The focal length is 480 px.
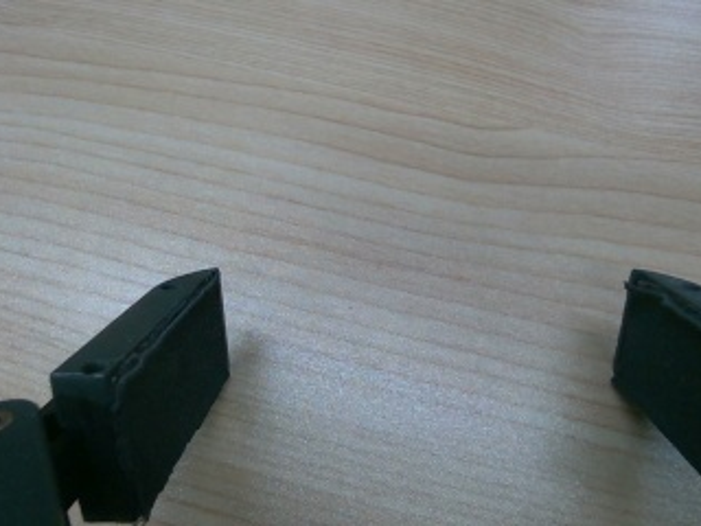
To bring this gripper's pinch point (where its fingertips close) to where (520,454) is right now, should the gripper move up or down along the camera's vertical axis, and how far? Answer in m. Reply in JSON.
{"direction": "down", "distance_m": 0.029}

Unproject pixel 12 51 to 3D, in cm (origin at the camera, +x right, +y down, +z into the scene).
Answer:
(-10.4, -6.5, 15.2)

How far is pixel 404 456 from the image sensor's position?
0.091 meters

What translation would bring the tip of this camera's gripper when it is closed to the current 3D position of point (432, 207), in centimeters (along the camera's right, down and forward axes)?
(0.5, -2.2, 0.6)

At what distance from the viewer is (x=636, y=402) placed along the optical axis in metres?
0.087

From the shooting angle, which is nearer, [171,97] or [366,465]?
[366,465]

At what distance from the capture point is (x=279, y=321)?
0.106 meters

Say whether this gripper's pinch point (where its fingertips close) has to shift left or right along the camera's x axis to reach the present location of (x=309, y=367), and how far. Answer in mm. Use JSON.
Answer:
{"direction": "left", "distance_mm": 24}

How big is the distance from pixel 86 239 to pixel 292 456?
0.072 meters

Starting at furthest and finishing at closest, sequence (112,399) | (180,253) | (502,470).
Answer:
(180,253)
(502,470)
(112,399)

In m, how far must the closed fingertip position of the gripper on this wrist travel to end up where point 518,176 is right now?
0.042

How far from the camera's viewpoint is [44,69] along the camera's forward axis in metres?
0.148

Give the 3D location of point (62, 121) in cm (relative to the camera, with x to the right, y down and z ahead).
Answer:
(-8.0, -4.0, 13.7)

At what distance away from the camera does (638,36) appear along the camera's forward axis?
0.469ft

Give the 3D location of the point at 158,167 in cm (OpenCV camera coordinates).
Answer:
(-5.0, -2.5, 12.8)

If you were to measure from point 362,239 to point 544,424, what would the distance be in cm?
5.6

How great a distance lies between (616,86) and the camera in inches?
5.26

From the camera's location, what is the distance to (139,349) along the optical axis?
67 millimetres

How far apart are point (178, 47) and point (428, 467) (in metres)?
0.139

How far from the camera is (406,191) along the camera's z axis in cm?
12.0

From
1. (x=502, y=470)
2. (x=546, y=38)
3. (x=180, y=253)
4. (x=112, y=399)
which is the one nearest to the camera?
(x=112, y=399)

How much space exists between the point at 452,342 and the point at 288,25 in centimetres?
11.4

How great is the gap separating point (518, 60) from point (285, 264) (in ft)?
0.309

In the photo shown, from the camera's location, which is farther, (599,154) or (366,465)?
(599,154)

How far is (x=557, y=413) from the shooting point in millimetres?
93

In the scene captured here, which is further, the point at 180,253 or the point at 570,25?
the point at 570,25

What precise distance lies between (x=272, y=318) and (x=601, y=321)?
0.072 m
